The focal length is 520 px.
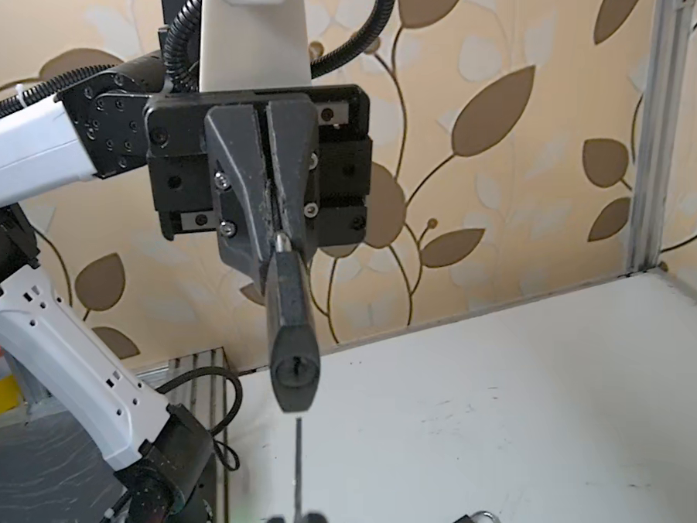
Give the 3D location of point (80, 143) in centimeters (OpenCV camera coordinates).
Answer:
(-17.2, -7.1, 31.6)

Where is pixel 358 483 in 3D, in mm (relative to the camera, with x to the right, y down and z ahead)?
(9, 240, 614)

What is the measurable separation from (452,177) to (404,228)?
103 millimetres

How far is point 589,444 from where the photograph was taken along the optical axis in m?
0.63

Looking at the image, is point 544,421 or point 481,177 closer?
point 544,421

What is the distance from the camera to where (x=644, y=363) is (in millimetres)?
727

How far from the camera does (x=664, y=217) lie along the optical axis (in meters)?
0.90

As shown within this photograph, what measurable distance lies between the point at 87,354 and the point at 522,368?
556 millimetres

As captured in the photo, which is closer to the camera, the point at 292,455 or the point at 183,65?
the point at 183,65

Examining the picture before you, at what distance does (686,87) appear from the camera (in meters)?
0.80

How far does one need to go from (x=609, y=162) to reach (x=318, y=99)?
0.78 m

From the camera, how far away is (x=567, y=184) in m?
0.87

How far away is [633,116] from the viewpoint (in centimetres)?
85.1

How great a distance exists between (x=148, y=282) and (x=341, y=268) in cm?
30.3

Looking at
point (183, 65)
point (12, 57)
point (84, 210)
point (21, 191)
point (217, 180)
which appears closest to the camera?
point (217, 180)

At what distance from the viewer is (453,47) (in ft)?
2.41

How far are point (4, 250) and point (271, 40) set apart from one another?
35.6 centimetres

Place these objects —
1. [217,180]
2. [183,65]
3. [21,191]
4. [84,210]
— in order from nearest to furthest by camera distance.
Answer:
1. [217,180]
2. [183,65]
3. [21,191]
4. [84,210]

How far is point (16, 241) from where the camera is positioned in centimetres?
44.3

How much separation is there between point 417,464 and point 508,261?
16.07 inches

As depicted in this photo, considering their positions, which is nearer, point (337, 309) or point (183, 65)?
point (183, 65)

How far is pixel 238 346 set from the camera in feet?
2.83

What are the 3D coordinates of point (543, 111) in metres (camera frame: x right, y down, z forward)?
(0.288, -0.213, 0.810)
